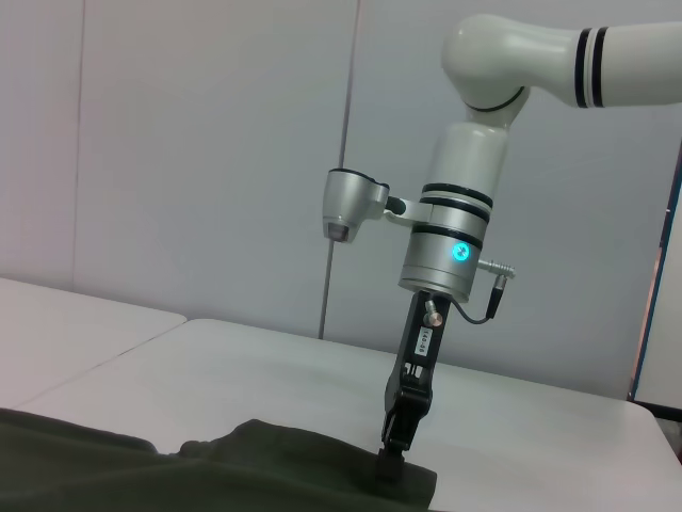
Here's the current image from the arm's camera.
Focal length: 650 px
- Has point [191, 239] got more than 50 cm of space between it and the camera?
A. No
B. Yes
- B
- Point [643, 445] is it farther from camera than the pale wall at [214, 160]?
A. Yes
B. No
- B
